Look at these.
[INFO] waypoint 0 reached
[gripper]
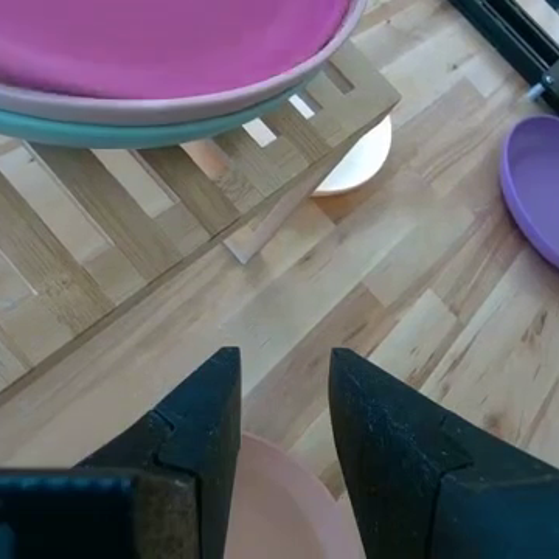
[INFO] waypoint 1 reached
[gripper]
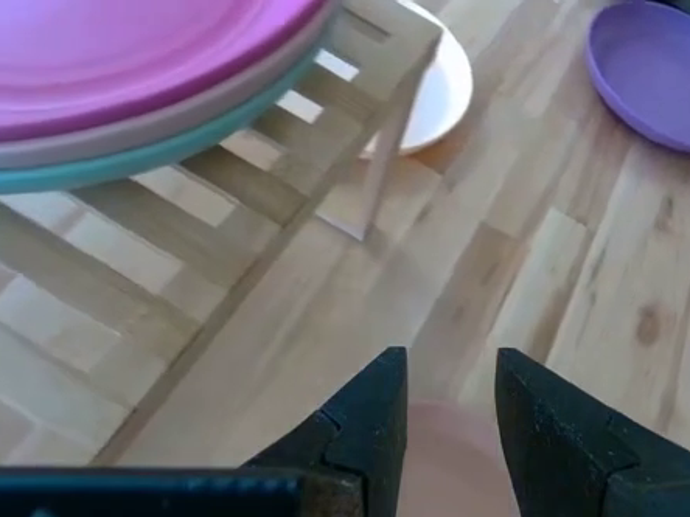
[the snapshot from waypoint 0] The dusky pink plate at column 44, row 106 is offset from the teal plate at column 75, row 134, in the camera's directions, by 0.4 cm to the left, 0.4 cm up and 1.0 cm back.
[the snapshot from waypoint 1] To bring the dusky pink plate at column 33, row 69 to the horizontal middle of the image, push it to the right.
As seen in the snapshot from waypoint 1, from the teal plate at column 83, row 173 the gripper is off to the right.
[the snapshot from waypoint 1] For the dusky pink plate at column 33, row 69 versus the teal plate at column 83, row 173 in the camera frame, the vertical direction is up.
